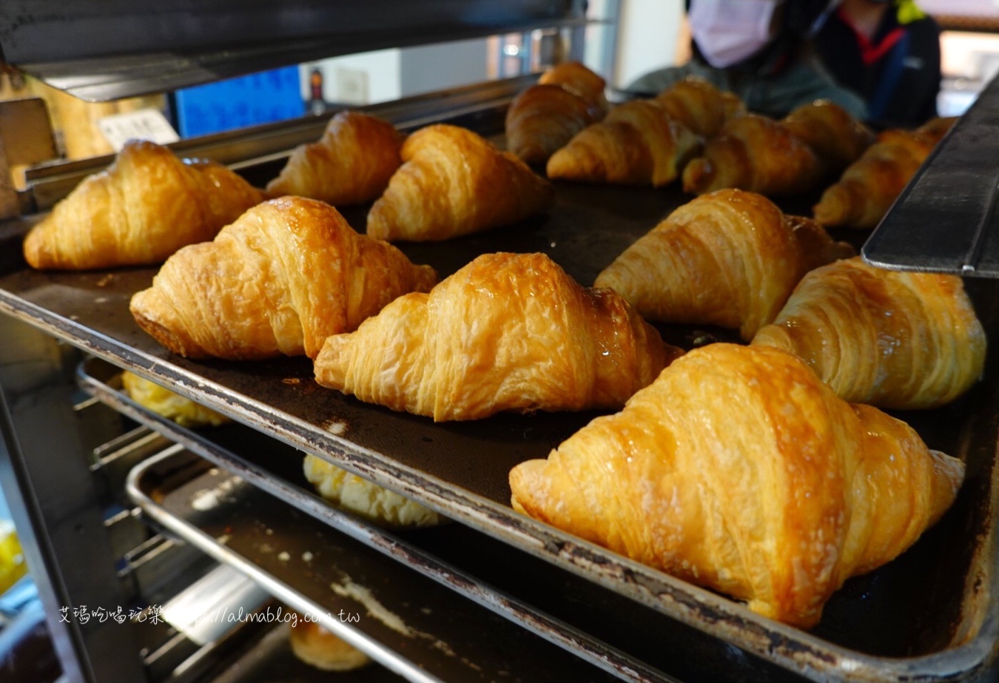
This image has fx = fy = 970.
How far away does the white price tag @ (137, 128) sit from the point where this was shot?
Answer:
~99.7 centimetres.
